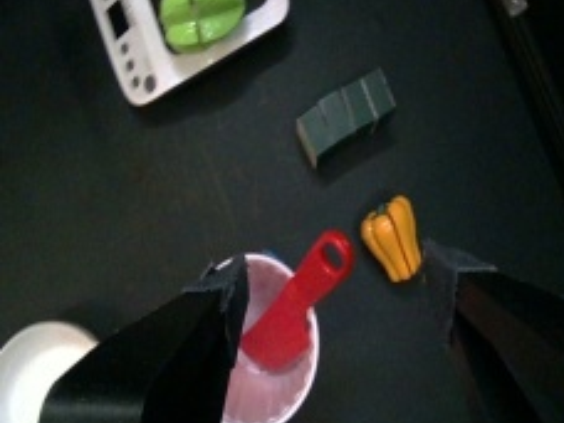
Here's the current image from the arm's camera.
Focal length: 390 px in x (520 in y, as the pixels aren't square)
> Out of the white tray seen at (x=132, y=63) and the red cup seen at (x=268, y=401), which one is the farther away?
The white tray
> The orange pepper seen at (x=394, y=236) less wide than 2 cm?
No
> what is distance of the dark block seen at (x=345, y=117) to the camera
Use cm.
38.7 cm
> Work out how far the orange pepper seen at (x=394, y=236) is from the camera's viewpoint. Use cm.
36.7 cm
